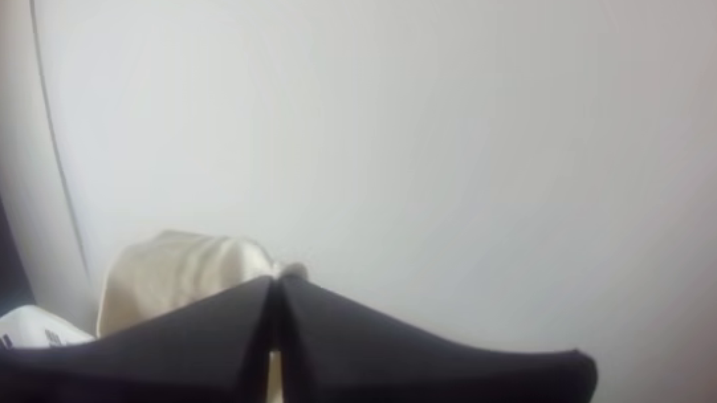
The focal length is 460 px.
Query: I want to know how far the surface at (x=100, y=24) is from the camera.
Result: Depth: 28.3 inches.
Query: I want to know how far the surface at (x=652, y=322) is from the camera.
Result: Depth: 19.1 inches.
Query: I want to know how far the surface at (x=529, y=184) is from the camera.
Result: Depth: 19.8 inches.
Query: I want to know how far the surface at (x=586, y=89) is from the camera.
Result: Depth: 17.1 inches.
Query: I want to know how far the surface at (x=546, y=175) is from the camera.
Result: Depth: 19.3 inches.
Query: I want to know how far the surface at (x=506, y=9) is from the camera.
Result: Depth: 17.4 inches.
